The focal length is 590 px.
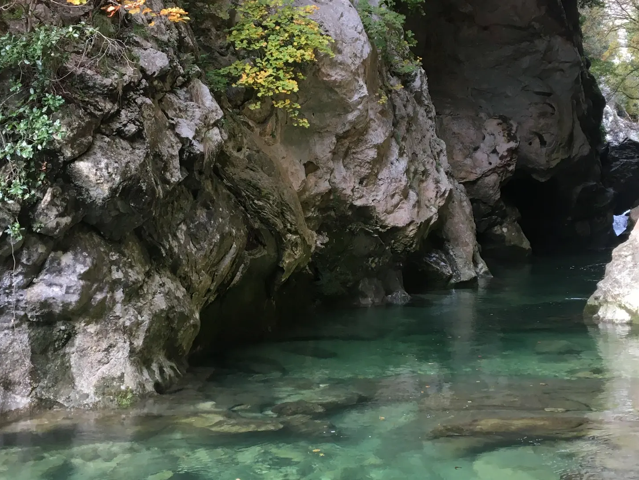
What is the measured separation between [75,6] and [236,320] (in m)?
4.97

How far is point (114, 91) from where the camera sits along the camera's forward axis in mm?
6111

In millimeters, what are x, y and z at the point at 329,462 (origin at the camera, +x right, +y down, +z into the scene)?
(80, 1665, 4391)

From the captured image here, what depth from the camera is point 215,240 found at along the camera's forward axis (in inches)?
297

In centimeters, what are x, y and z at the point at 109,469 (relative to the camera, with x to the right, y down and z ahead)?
(-153, 167, 436)

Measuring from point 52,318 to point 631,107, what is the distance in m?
42.5

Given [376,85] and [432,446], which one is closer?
[432,446]

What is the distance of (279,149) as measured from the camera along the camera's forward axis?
10259 mm

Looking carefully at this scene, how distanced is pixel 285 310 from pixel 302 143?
314 centimetres

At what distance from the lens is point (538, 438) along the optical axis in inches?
180

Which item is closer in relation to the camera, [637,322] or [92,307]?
[92,307]

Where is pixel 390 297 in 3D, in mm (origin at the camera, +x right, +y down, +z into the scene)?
(1604, 1289, 13208)

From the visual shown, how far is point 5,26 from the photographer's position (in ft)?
19.3

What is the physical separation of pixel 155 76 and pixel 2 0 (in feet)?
5.20

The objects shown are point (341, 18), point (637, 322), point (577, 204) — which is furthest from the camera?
point (577, 204)

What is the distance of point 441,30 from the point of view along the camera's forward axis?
19.7 meters

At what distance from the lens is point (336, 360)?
25.9 ft

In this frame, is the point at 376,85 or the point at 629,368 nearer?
the point at 629,368

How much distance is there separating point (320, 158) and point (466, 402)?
20.3ft

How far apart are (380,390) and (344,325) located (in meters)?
4.11

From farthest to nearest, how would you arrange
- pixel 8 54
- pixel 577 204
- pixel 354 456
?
pixel 577 204, pixel 8 54, pixel 354 456

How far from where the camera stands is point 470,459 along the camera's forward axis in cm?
429

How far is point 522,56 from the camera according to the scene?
20160mm
